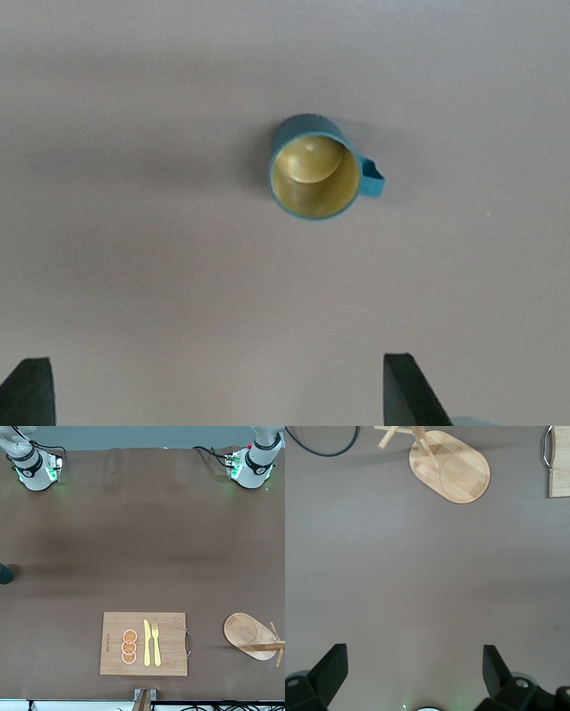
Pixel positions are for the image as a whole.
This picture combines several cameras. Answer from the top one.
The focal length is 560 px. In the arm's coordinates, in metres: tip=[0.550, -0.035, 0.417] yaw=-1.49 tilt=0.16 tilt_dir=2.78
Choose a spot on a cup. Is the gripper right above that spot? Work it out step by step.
Cup: at (311, 172)
Going straight down, the gripper lands at: (269, 111)
Gap right in the picture ≈ 0.042 m
Gap up in the picture ≈ -0.063 m
Picture right, in the arm's axes = (cos(yaw), sin(yaw)) = (cos(-1.49), sin(-1.49)) = (0.081, -0.997)
Picture up, in the arm's axes = (-sin(yaw), cos(yaw)) = (0.997, 0.081)
Move = gap right · picture right + gap up · picture up = 0.042 · (0.081, -0.997) + (-0.063) · (0.997, 0.081) = (-0.059, -0.047) m
Target = tip + move = (0.550, -0.035) + (-0.059, -0.047) = (0.491, -0.082) m
Length of the move = √((-0.059)² + (-0.047)²) = 0.075 m
Lined up (within 0.02 m)? 0.075 ≥ 0.02, so no
